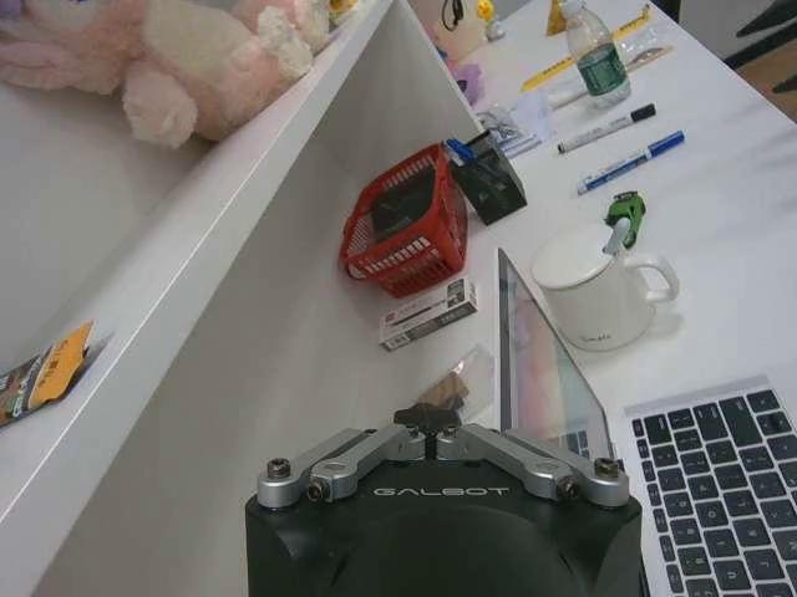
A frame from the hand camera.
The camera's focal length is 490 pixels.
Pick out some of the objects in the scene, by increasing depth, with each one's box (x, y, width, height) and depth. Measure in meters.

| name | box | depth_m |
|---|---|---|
| silver laptop | [498, 250, 299, 347] | 0.344 |
| white ceramic mug | [532, 224, 148, 127] | 0.436 |
| pink plush toy | [0, 0, 313, 148] | 0.481 |
| clear plastic packet | [418, 345, 76, 78] | 0.541 |
| green toy car | [605, 190, 41, 59] | 0.567 |
| blue marker | [578, 131, 107, 64] | 0.650 |
| small white box | [380, 276, 97, 75] | 0.652 |
| red plastic basket | [340, 144, 127, 153] | 0.690 |
| black pen holder | [452, 132, 75, 93] | 0.727 |
| plastic water bottle | [560, 0, 71, 108] | 0.733 |
| blue marker | [447, 138, 29, 25] | 0.753 |
| clear plastic packet | [542, 20, 132, 89] | 0.858 |
| clear plastic packet | [477, 90, 76, 68] | 0.905 |

